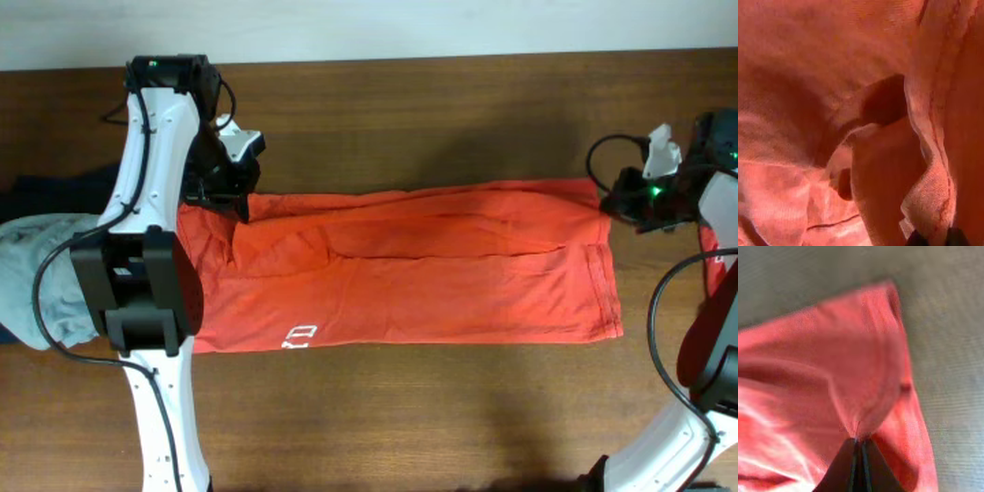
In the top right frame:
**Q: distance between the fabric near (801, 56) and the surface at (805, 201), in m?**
About 0.069 m

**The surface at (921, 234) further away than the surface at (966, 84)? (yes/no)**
No

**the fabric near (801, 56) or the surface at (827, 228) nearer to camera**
The fabric near (801, 56)

